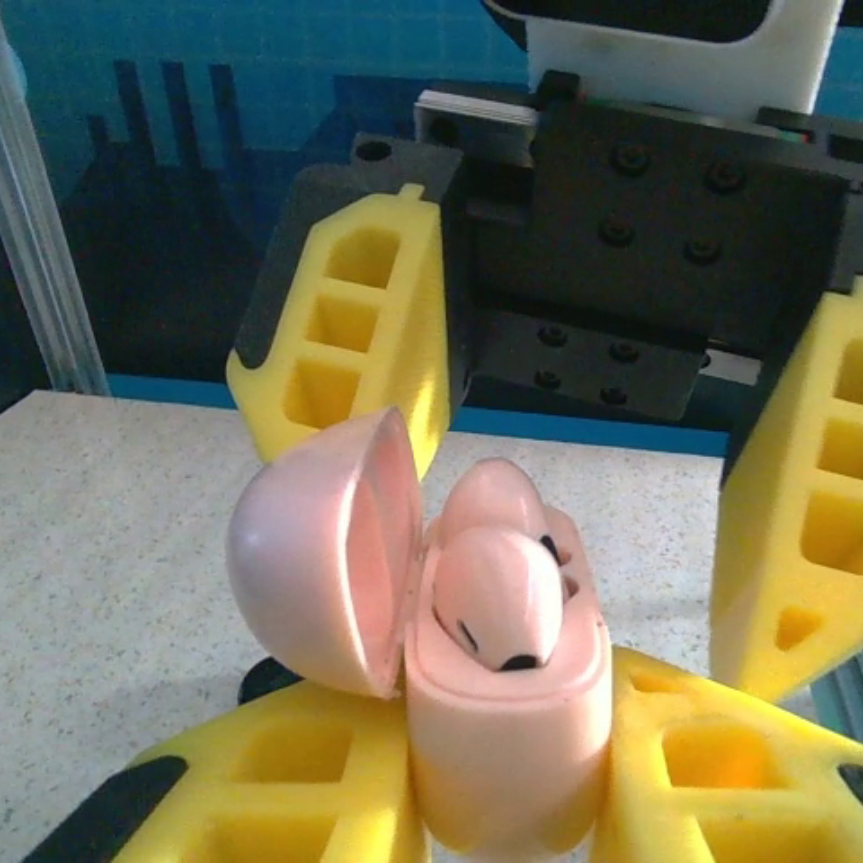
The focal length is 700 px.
Give the depth of the pale earbud at [497, 588] relative to the camera. Roughly is fine.
=> 7 centimetres.
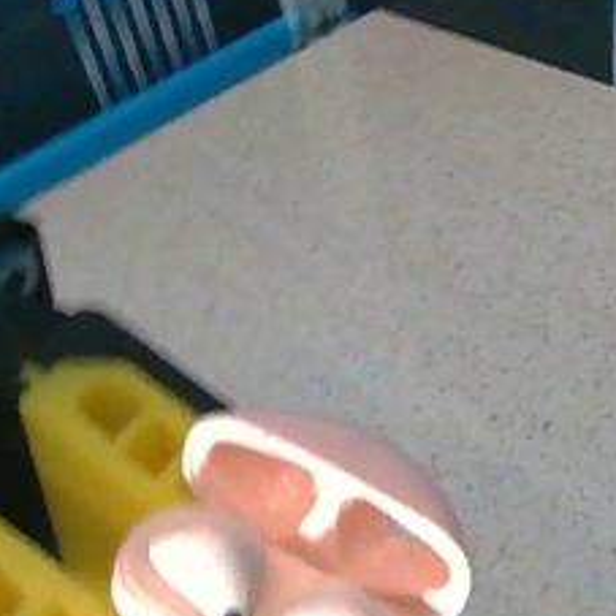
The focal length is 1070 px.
Give the depth of the lid relative to the camera. Roughly is fine.
=> 15 centimetres.
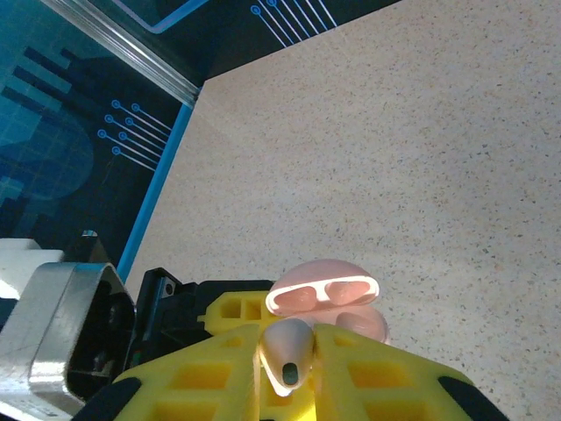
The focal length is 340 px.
Give the depth of the lid at [326, 284] relative to the camera. Roughly is fine.
=> 14 centimetres.
